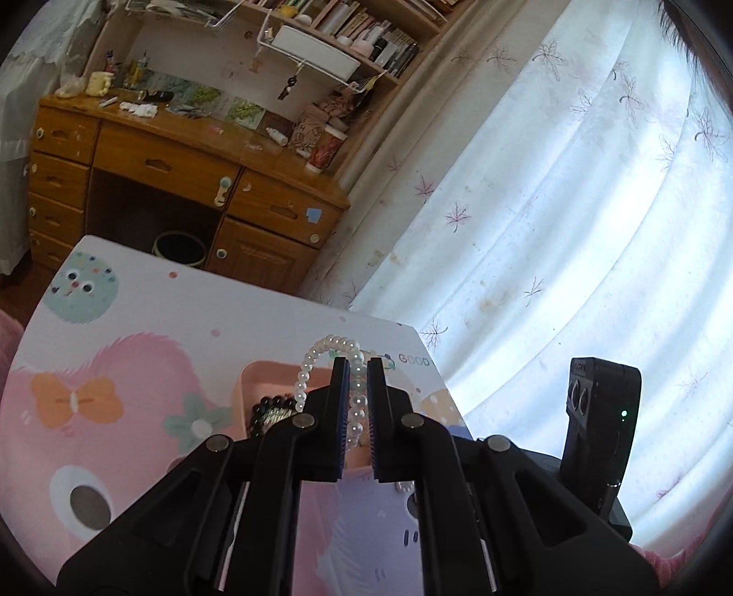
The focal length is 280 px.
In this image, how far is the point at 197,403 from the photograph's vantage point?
23.9cm

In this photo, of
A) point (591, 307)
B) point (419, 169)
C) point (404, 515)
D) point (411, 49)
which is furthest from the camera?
point (411, 49)

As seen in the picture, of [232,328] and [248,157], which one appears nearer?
[232,328]

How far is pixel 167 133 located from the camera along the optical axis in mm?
540

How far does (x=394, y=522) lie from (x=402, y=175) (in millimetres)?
725

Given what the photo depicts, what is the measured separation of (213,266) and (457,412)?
0.827 metres

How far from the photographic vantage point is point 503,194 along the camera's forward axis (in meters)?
0.506

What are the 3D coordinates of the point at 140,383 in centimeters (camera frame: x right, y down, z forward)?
(-22.3, 9.8, 20.9)

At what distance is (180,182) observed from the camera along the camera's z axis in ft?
2.107

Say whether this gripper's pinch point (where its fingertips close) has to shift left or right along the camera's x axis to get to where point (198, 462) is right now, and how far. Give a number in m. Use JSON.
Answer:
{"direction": "left", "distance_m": 0.040}

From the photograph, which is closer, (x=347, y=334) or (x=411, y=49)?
(x=347, y=334)

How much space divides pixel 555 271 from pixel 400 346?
327 millimetres

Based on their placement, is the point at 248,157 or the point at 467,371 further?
the point at 248,157

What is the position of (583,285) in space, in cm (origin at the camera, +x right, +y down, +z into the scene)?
(37.1, -0.3, 35.9)

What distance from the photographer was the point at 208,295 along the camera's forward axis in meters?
0.358

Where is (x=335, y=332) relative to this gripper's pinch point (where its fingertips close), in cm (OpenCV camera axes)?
(-4.0, 3.9, 33.2)

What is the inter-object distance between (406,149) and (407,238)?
1.049 feet

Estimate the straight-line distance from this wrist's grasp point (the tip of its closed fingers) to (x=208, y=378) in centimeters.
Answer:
22.7

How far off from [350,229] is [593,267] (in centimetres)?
66.1

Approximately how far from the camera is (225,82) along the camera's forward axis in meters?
0.872

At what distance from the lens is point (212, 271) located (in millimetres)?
857

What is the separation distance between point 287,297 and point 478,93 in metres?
0.632

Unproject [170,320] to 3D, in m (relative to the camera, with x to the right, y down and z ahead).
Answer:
(-0.233, 0.040, 0.289)

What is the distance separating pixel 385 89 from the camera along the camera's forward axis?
0.911m

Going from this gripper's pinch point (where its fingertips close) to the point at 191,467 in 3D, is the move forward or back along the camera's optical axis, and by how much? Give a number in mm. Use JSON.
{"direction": "back", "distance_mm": 81}

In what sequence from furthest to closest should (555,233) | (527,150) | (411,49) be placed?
(411,49) > (527,150) > (555,233)

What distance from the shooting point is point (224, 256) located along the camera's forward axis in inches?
32.91
